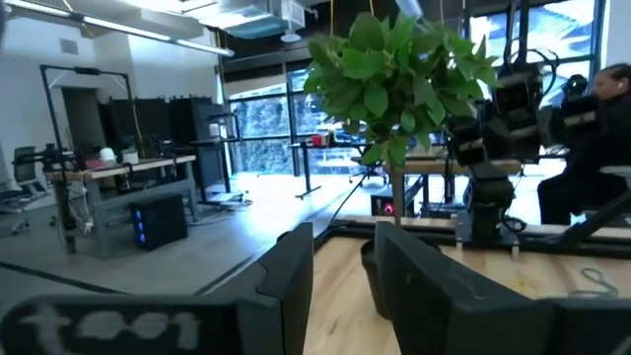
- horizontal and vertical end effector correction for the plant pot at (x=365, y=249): 66mm to the right; 230mm down
